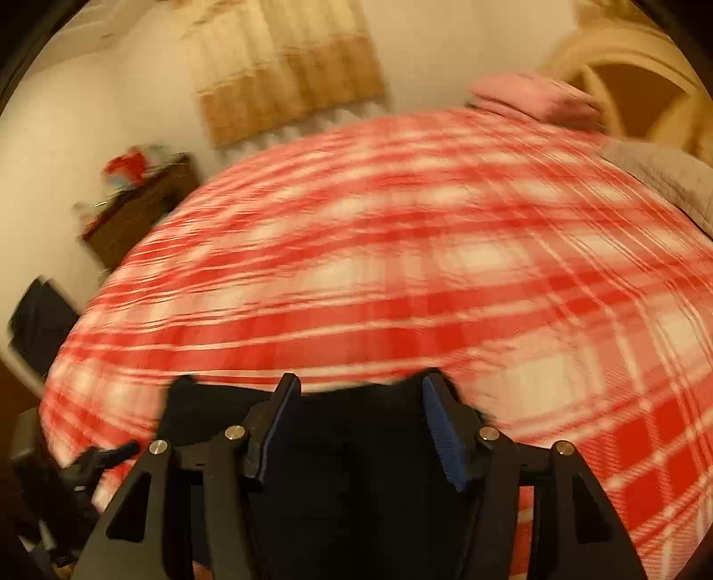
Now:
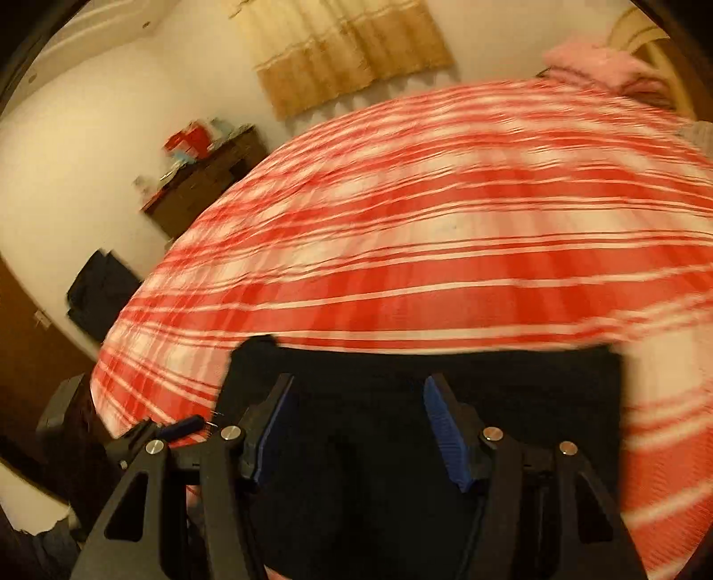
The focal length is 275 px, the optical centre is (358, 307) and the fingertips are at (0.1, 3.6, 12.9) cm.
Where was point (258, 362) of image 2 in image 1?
[195, 396]
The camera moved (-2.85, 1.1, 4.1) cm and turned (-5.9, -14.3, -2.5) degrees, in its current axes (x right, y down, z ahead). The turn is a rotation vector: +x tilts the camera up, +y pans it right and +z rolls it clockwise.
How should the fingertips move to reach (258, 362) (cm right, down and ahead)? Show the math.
Match in image 1: (195, 396)
Lens distortion: too large to triangulate
Depth by eye ≈ 20.9 cm
Right of the camera ≈ -8.1 cm
Down from the camera ≈ 4.4 cm
From the fingertips = (right, down, depth) - fingertips = (-8.1, 4.4, 20.9) - (0.1, 3.6, 12.9) = (-8.2, 0.8, 8.0) cm
If I closed now, would that point be between the fingertips? no
